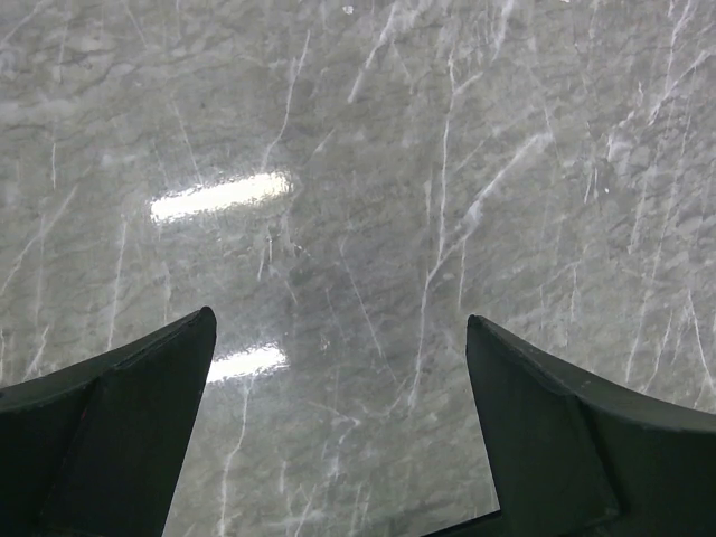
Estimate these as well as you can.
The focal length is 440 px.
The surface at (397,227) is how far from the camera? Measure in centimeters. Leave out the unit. 34
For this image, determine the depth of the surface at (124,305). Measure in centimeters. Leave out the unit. 32
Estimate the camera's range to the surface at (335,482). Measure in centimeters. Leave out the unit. 36
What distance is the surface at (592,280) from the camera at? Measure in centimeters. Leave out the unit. 38
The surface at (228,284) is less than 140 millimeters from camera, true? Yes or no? No
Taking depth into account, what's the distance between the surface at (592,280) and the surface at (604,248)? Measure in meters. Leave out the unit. 0.03
